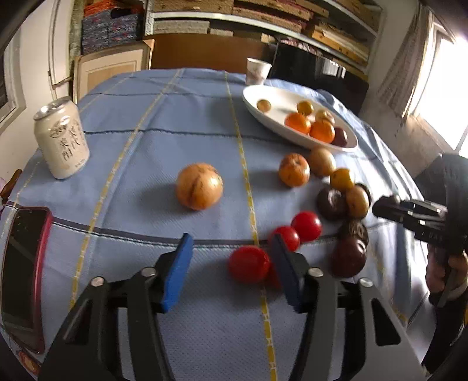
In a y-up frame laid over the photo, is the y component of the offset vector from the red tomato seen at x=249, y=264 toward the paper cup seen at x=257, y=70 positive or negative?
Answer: positive
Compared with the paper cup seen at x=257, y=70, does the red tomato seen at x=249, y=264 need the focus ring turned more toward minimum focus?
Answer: yes
